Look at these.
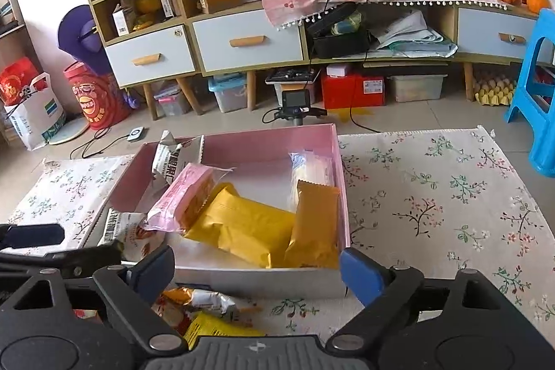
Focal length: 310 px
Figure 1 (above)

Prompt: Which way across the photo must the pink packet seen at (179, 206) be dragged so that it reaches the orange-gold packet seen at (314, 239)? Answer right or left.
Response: right

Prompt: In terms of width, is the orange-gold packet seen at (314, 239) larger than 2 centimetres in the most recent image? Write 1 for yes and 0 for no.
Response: 1

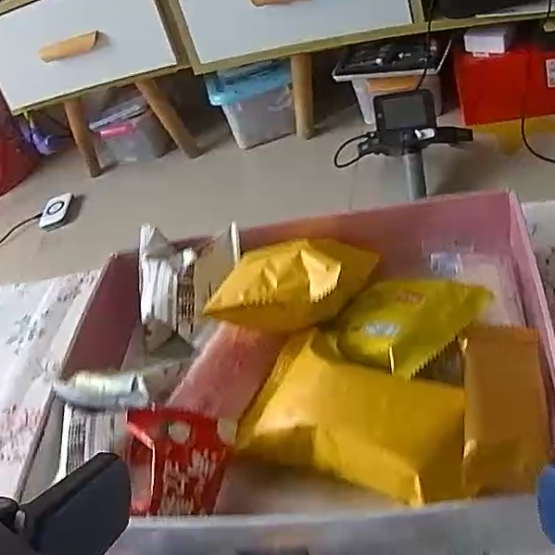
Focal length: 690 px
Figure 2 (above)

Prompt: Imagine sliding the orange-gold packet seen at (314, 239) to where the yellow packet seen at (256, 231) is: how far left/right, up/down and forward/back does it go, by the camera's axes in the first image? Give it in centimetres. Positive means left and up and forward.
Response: (+4.3, +0.1, +2.9)

